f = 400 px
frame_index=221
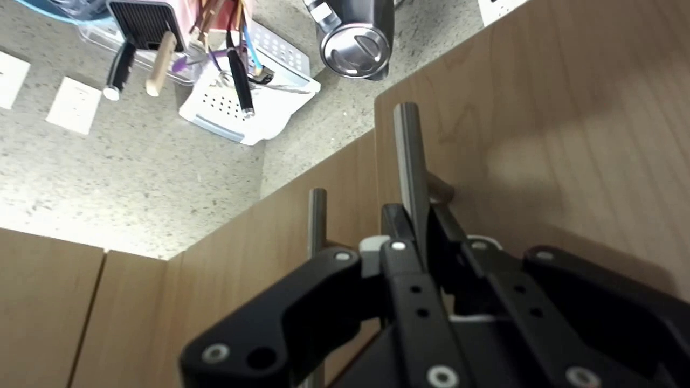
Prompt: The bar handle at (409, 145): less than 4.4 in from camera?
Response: No.

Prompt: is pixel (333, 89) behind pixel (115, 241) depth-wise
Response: Yes.

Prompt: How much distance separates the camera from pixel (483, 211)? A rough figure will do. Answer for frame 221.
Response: The camera is 8 in from pixel (483, 211).

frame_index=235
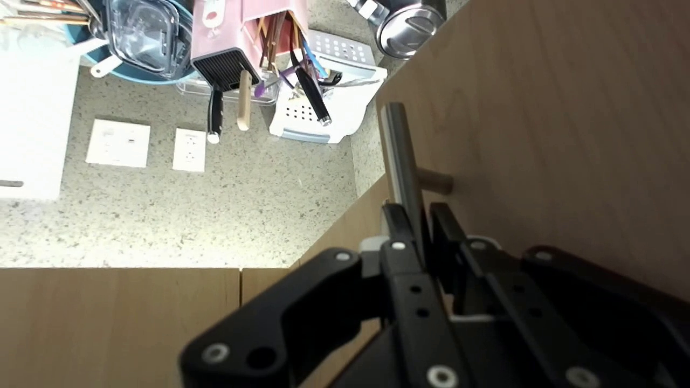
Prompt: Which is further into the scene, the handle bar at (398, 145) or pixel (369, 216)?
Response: I think pixel (369, 216).

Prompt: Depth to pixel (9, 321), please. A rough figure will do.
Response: Depth: 18 in.

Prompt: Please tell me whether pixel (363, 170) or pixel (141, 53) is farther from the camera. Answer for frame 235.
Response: Pixel (363, 170), by depth.

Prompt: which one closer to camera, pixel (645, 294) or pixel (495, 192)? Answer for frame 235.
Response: Pixel (645, 294) sits closer.

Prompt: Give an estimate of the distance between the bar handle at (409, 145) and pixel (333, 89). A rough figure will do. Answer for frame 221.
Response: Roughly 31 in.

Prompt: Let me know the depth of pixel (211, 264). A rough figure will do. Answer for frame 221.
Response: Roughly 17 in.

